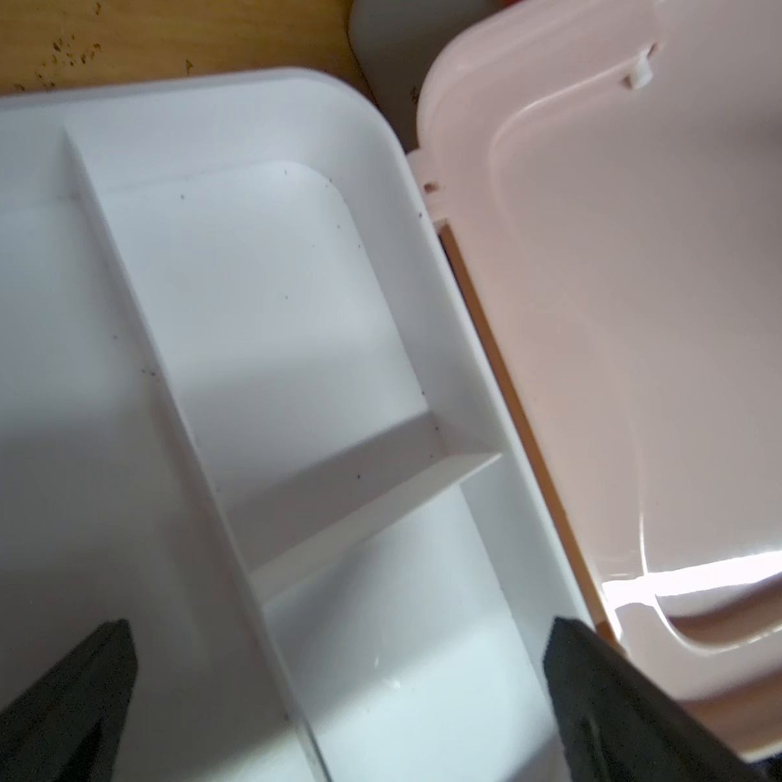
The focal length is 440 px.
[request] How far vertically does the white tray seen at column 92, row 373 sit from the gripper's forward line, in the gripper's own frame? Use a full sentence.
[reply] In the eye-in-hand camera, the up/down gap between the gripper's aim and the white tray is 4.3 cm up.
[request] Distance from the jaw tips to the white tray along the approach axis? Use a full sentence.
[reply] The white tray lies ahead of the gripper tips, along the gripper axis, by 4.0 cm.
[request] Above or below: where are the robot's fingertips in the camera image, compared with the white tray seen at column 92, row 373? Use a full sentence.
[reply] The robot's fingertips appear below the white tray seen at column 92, row 373 in the camera image.
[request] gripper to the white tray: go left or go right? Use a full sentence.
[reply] In this image, the white tray sits on the gripper's left.
